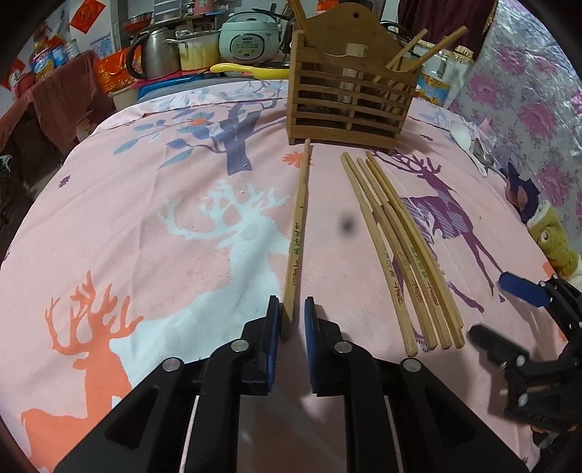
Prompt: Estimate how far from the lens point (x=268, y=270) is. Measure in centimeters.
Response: ~14 cm.

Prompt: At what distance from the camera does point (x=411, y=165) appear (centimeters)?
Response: ~25 cm.

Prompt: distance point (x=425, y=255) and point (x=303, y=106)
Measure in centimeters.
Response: ~20 cm.

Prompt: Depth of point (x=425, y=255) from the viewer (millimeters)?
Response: ~160 mm.

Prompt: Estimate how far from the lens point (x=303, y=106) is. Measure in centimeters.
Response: ~21 cm.

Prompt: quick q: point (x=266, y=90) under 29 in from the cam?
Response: Yes.

